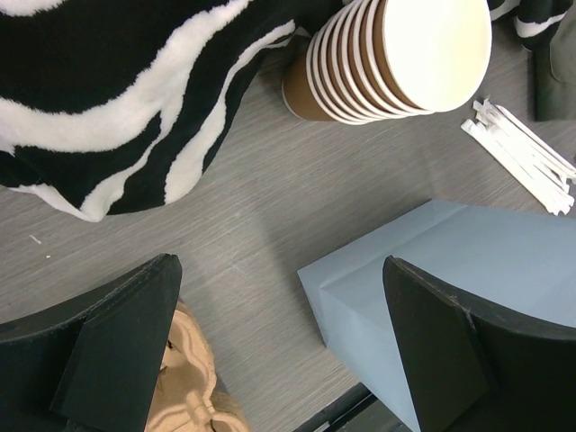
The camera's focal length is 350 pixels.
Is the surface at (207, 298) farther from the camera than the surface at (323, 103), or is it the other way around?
The surface at (207, 298).
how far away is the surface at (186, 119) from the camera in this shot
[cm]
26.2 cm.
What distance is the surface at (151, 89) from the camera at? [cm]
22.0 cm.
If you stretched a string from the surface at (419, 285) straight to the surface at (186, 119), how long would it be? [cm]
21.4 cm.
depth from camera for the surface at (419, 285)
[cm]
10.9 cm.
